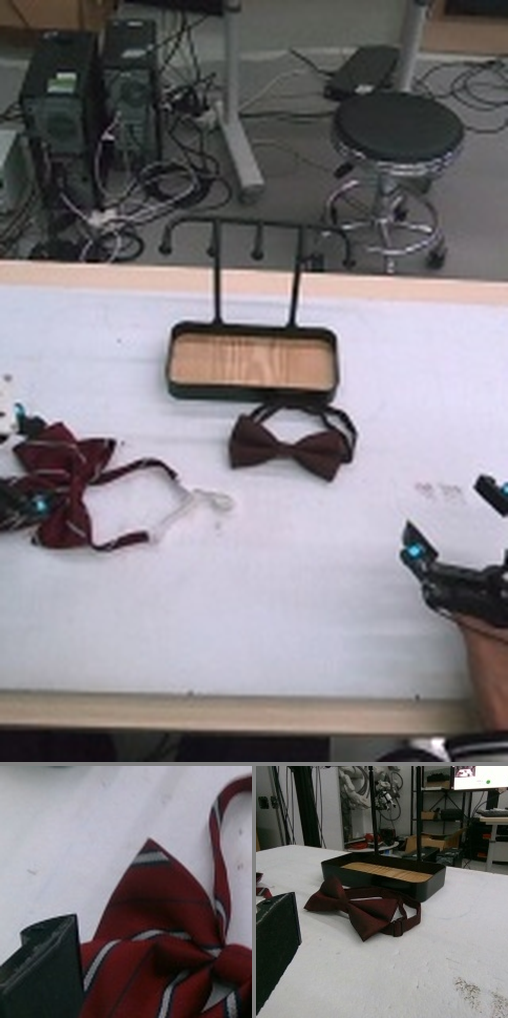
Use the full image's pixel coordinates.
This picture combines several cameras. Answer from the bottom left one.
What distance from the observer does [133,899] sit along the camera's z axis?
17.2cm

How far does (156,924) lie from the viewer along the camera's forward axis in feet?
0.551

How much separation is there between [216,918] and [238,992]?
3.4 cm

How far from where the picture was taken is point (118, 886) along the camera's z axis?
177 millimetres

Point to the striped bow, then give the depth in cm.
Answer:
[233, 1017], 13.9 cm

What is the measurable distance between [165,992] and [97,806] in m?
0.117

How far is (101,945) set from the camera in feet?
0.549

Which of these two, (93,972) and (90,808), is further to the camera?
(90,808)

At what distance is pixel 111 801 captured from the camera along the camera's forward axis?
0.225 m

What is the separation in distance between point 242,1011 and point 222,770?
137 mm

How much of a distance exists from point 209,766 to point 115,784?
0.055m

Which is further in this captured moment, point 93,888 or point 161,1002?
point 93,888

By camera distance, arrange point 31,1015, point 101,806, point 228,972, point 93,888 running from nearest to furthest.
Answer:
point 31,1015 → point 228,972 → point 93,888 → point 101,806

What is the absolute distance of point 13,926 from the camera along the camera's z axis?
20.1 cm

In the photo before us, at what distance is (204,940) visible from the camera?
15.4cm

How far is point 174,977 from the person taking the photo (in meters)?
0.157

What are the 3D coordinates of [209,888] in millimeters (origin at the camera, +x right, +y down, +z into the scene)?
(40, -2, 182)

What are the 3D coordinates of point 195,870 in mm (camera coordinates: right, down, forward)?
(34, -11, 189)
